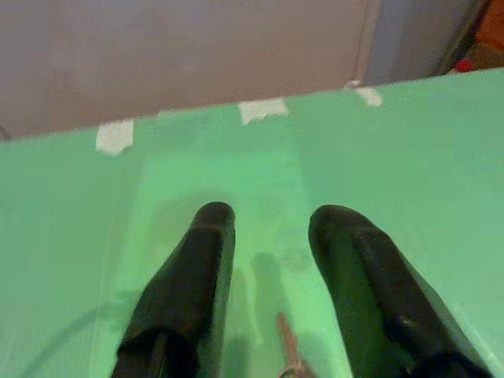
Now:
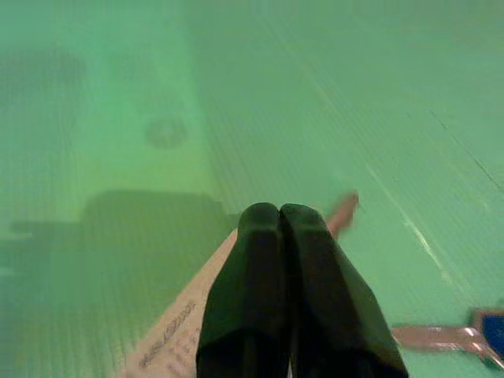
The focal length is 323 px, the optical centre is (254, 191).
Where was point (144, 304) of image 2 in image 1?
out of view
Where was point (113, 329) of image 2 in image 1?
out of view
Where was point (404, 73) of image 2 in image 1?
[479, 211]
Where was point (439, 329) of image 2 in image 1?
out of view
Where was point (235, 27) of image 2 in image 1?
[336, 168]
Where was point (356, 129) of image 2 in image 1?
[435, 261]
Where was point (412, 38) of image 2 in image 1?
[486, 177]
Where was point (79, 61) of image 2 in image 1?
[228, 193]
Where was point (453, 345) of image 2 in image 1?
out of view
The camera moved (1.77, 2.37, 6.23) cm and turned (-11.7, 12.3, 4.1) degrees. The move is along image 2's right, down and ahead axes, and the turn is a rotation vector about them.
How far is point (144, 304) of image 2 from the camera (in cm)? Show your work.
Match in image 1: out of view, so can't triangulate
Estimated depth ≈ 11.0 cm
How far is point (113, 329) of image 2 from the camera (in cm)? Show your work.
Match in image 1: out of view, so can't triangulate
Estimated depth ≈ 10.4 cm
